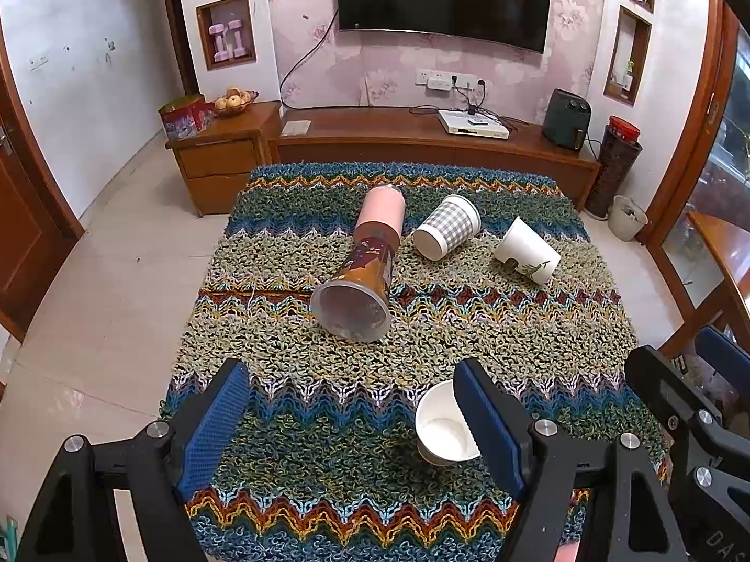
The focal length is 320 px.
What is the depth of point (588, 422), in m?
0.282
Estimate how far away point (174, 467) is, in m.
0.063
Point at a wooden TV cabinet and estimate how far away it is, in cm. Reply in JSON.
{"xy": [426, 138], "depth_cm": 134.1}
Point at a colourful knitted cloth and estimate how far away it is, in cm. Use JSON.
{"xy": [400, 504], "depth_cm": 25.8}
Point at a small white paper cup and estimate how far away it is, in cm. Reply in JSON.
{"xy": [444, 426], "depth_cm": 30.0}
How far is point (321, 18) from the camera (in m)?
1.231
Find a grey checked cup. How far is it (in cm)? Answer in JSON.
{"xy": [447, 234], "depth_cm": 41.9}
